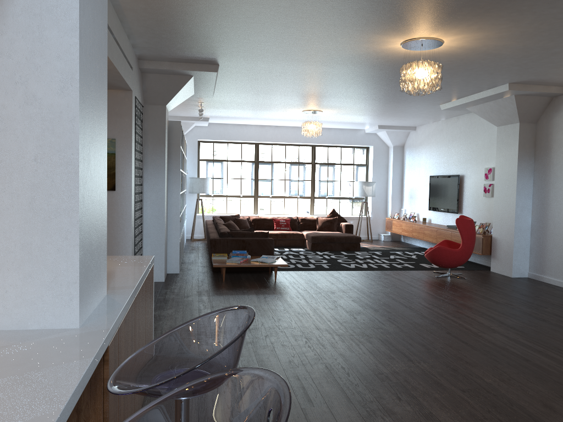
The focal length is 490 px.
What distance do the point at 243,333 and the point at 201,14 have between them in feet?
12.2

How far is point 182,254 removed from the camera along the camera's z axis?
924cm

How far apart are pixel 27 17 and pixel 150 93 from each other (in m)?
5.09

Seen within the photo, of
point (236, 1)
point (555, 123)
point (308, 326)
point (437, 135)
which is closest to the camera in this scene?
point (236, 1)

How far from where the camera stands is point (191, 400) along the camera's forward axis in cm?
124

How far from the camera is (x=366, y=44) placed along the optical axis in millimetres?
5304

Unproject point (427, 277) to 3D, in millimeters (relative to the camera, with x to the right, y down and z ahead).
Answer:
(2373, 1077, 7927)

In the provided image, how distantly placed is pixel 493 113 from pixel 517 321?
4191 millimetres

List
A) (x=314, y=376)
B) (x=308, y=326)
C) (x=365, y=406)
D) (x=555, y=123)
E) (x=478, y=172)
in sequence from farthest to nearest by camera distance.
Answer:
(x=478, y=172) > (x=555, y=123) > (x=308, y=326) > (x=314, y=376) > (x=365, y=406)

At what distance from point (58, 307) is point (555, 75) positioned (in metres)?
6.83

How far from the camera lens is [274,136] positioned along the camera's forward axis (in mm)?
12780

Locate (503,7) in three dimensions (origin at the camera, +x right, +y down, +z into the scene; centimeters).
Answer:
(188, -173, 413)

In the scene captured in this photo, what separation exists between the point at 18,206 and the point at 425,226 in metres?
9.84

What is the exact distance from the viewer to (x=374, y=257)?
392 inches

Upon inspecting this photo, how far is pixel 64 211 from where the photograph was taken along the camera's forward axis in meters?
1.91

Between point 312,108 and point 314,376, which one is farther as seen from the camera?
point 312,108

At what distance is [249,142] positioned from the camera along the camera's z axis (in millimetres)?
12861

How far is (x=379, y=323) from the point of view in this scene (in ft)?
17.0

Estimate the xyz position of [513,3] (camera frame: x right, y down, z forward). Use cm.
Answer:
(192, -172, 404)

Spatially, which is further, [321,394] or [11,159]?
[321,394]

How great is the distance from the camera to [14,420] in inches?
46.9

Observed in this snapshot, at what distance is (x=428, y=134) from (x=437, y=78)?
690 centimetres

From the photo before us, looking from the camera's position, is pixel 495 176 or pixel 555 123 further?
pixel 495 176
